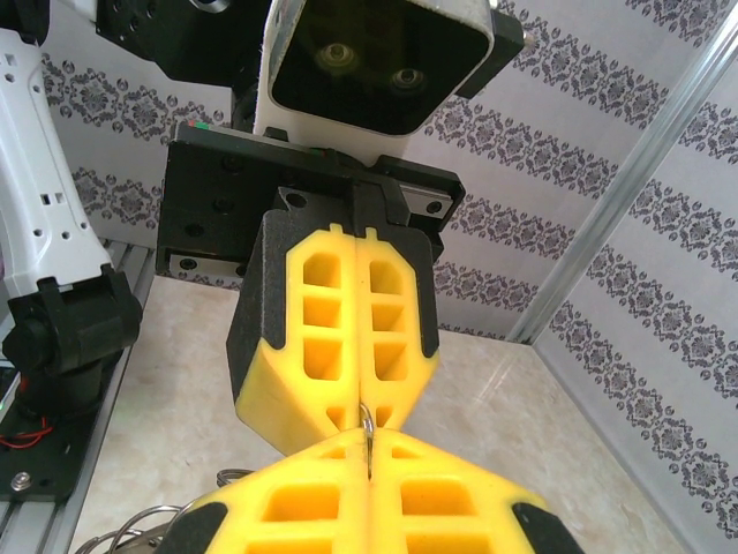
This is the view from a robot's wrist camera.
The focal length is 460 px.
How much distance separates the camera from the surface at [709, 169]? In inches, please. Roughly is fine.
28 inches
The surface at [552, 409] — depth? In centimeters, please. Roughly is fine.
75 centimeters
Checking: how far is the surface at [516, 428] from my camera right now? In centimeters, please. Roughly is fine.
67 centimeters
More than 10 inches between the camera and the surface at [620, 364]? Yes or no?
yes
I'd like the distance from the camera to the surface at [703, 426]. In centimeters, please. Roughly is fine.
64 centimeters
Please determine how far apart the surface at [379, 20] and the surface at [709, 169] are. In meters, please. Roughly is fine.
0.81 meters
